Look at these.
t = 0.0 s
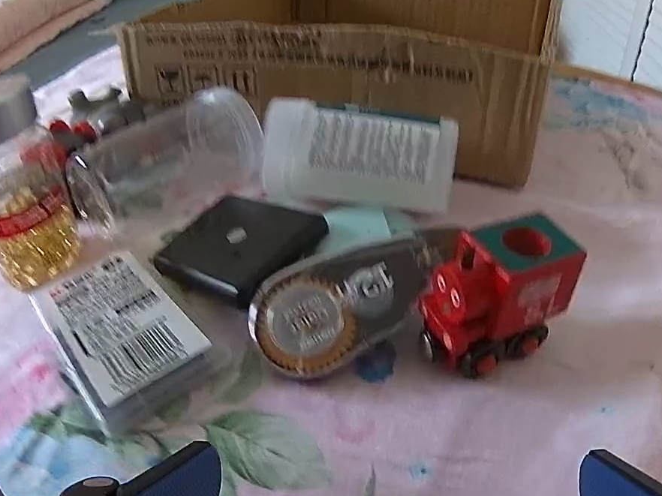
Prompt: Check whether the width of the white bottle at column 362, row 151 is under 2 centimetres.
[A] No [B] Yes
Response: A

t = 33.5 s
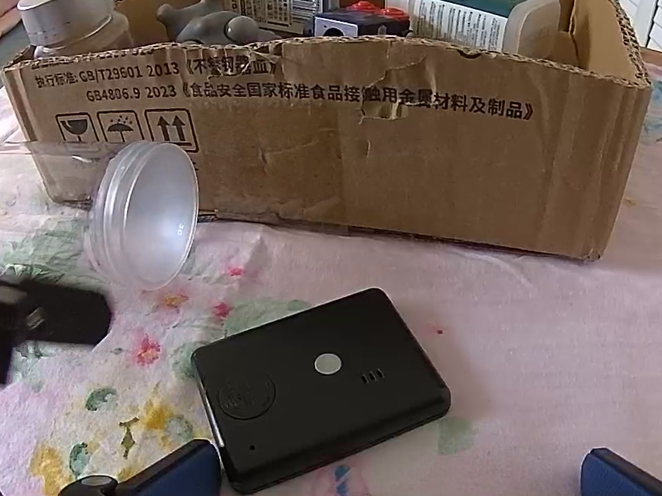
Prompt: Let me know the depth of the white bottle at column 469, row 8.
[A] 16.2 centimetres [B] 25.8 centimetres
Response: B

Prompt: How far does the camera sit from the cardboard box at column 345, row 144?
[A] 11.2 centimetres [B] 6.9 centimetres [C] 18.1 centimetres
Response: C

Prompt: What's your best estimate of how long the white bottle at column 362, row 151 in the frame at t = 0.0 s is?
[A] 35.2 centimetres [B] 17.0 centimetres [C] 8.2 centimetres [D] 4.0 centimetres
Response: C

